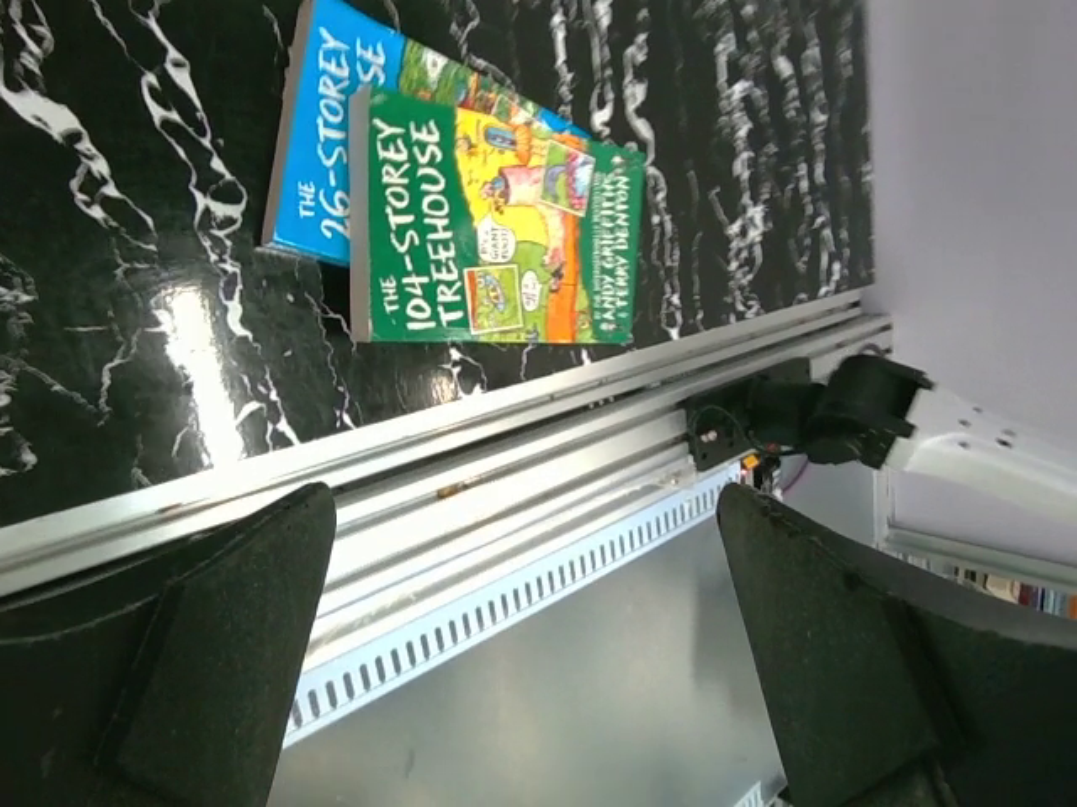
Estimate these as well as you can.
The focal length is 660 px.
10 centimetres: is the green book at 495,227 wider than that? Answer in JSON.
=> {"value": true}
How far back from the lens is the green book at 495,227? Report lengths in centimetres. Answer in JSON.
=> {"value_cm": 38.5}
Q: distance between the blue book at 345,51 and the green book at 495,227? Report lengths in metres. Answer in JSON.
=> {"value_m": 0.120}
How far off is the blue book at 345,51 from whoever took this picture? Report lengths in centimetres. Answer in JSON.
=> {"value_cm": 34.2}
